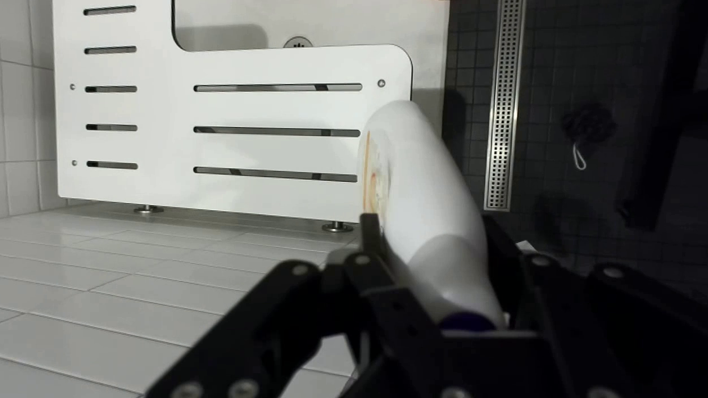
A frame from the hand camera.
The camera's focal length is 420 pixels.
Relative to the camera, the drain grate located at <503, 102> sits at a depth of 121 cm.
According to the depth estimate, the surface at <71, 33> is 99 cm from the camera.
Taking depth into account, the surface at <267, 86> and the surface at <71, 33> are 54 cm apart.
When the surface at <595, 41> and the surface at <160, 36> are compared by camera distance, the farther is the surface at <595, 41>.
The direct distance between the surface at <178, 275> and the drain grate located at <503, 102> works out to 99 cm.
